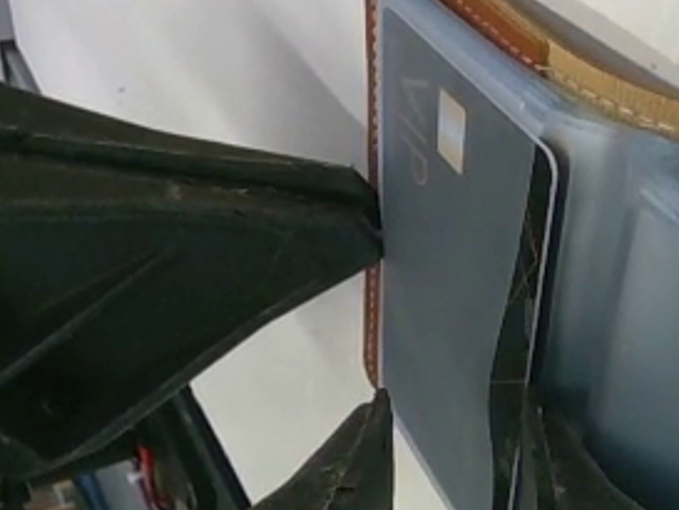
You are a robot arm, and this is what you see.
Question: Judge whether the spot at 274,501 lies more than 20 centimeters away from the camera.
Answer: no

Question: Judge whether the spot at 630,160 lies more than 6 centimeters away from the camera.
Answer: yes

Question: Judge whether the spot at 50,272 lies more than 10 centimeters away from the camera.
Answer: yes

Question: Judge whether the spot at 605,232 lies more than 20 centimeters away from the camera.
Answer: no

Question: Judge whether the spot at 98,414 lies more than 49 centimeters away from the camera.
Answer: no

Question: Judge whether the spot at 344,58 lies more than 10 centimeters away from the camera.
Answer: yes

